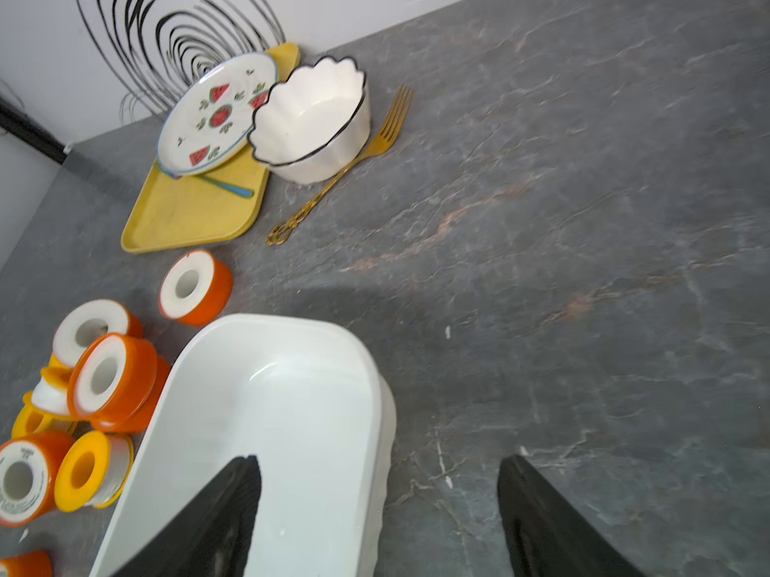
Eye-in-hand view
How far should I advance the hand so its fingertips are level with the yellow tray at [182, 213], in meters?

0.350 m

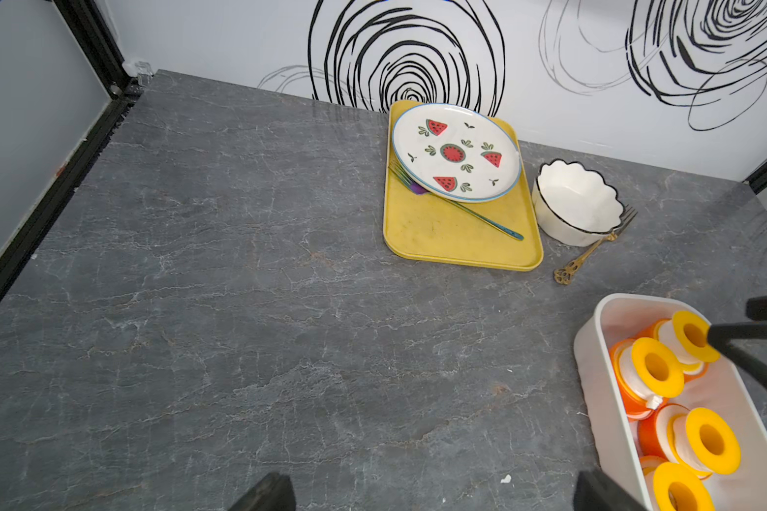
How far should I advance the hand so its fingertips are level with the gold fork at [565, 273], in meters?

0.364 m

